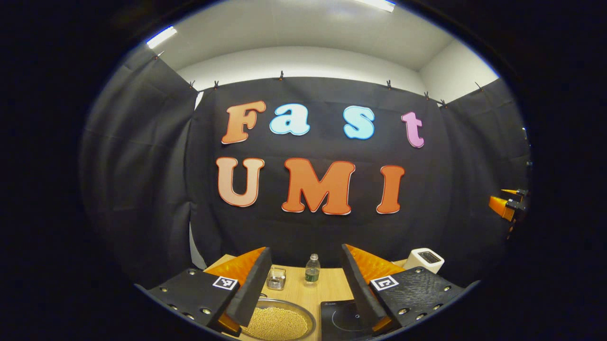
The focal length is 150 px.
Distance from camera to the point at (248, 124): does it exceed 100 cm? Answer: no
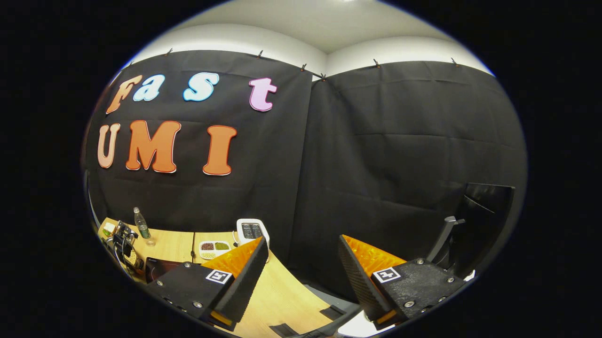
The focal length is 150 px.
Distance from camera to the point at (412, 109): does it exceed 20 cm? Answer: yes
